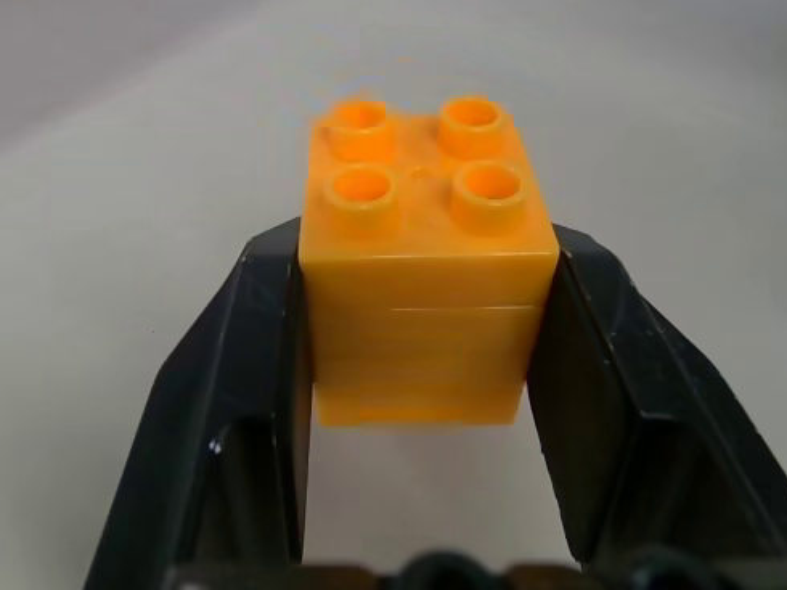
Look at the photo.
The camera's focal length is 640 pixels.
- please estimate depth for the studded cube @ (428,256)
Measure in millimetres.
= 75
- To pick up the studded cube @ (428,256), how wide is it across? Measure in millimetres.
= 30
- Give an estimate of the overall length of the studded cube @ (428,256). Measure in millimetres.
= 45
